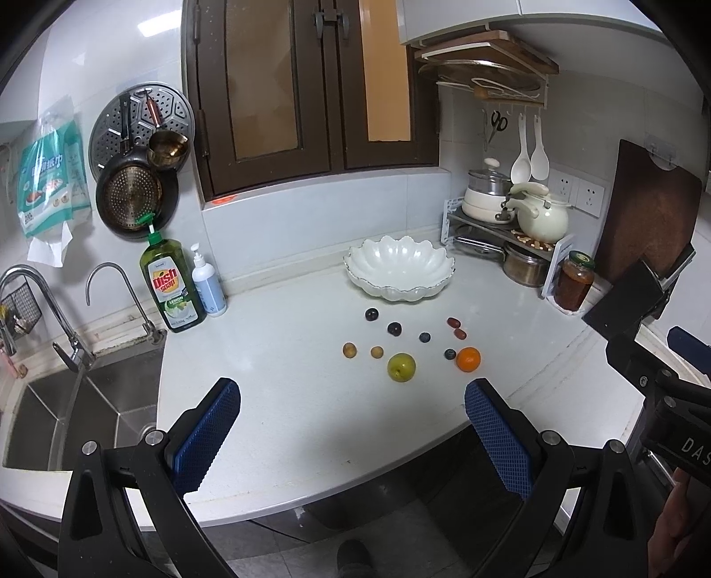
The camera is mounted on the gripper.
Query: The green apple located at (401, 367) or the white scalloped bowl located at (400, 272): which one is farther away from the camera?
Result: The white scalloped bowl
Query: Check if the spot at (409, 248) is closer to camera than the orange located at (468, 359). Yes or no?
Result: No
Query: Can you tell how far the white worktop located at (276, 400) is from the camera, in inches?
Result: 17.0 in
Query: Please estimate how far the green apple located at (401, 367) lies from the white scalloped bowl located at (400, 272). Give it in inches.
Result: 14.3 in
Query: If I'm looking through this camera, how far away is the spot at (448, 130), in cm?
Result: 74.7 cm
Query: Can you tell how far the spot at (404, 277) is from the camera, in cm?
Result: 72.4 cm
